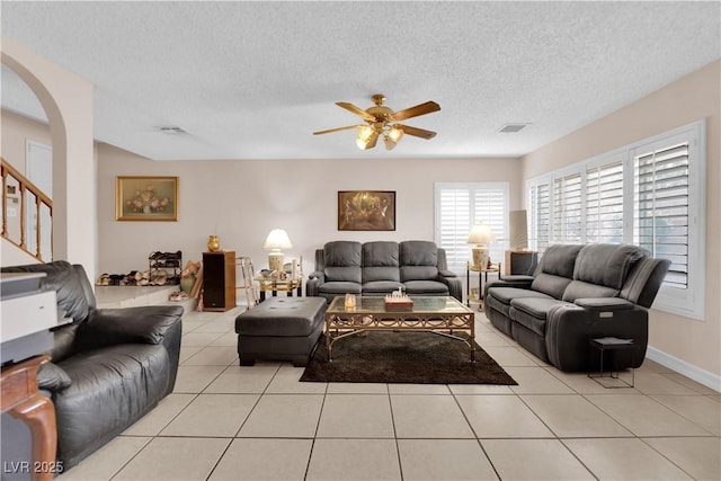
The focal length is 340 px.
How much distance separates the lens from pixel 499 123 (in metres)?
4.22

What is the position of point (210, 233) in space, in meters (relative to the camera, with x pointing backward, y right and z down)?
(-6.14, -2.69, -0.12)

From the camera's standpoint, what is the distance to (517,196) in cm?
610

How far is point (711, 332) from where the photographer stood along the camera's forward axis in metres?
2.74

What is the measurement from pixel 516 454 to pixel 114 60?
390 centimetres

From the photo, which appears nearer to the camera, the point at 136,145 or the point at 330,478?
the point at 330,478

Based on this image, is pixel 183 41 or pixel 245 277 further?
pixel 245 277

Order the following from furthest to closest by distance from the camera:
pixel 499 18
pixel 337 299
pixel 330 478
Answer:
pixel 337 299 → pixel 499 18 → pixel 330 478

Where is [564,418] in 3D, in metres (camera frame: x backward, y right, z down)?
(-2.20, 1.31, 1.14)

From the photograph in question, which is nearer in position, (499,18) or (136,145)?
(499,18)

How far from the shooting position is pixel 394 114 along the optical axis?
3.08 metres

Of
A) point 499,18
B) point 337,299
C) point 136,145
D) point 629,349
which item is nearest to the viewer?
point 499,18

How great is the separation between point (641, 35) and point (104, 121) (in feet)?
17.4

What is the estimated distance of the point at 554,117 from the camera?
13.1 ft

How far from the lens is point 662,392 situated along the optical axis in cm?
259

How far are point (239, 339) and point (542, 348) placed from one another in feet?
9.06

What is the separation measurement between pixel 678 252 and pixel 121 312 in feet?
14.9

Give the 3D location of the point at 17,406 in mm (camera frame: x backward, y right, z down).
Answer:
(-1294, -1292, 624)

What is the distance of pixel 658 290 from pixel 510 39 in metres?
2.44

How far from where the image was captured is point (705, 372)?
108 inches

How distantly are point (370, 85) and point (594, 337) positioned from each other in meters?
2.92

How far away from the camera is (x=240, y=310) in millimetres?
5582

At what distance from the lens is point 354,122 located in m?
4.14
